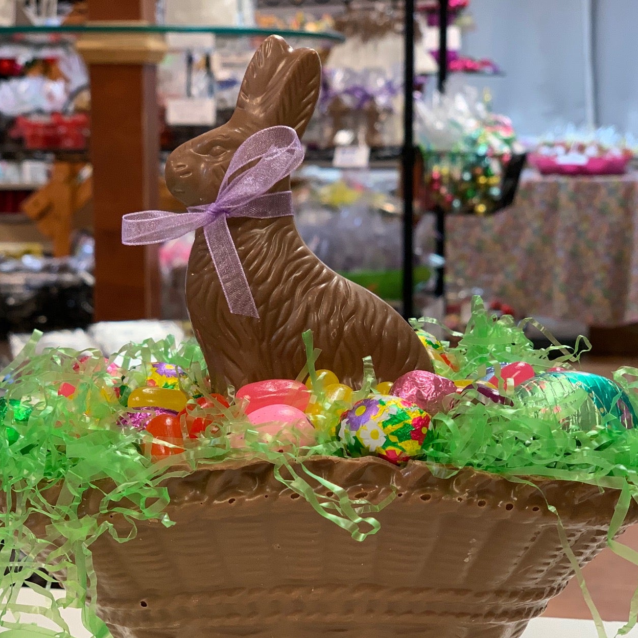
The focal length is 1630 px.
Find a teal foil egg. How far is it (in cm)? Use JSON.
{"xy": [578, 401], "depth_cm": 68.2}
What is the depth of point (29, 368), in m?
0.783
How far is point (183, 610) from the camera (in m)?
0.681
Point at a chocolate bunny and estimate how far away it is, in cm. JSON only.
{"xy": [280, 255], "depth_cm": 74.0}
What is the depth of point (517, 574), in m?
0.682
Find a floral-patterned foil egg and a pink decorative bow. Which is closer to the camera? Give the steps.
Floral-patterned foil egg: pixel (384, 428), depth ≈ 64.7 cm
Pink decorative bow: pixel (230, 203), depth ≈ 73.3 cm
Compare the depths: 64.7 < 73.3
Answer: floral-patterned foil egg
